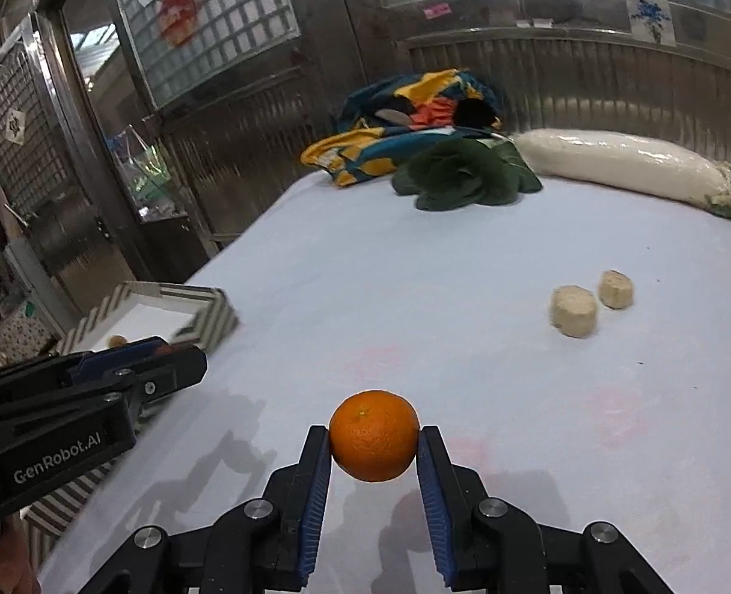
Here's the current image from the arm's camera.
[request] Could you estimate how far the orange at (374, 442) is from the camera in centimeters? Leave out the unit.
[reply] 10.7
[request] Estimate the camera's range to the surface at (480, 165). In centimeters, please. Leave out the unit.
[reply] 38.4
[request] Which of the surface at (663, 224) or the surface at (385, 577) is the shorter distance from the camera?
[reply] surface at (385, 577)
[request] What depth would a depth sensor at the camera report for the surface at (67, 513) in centimeters? Leave out the unit.
[reply] 16.6
[request] If I'm looking through this camera, how far away is the surface at (163, 126) in centimeters? Leave out the unit.
[reply] 99.1
[request] Need the closer of the surface at (464, 36) and the surface at (334, 445) to the camera.
[reply] surface at (334, 445)
